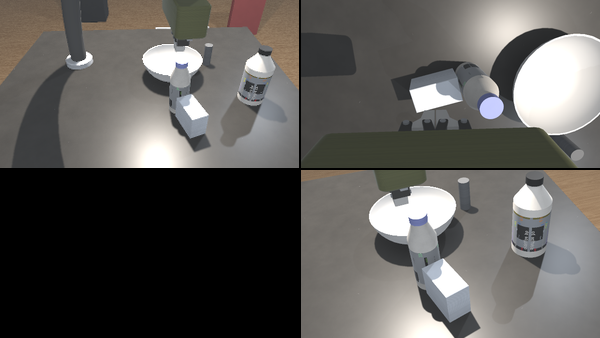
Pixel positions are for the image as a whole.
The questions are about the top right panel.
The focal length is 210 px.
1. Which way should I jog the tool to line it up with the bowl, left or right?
Right.
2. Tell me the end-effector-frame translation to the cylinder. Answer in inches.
Right 10.0 inches, down 6.4 inches, forward 6.9 inches.
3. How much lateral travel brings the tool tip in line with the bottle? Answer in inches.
Right 2.3 inches.
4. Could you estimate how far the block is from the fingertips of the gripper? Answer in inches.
6.4 inches.
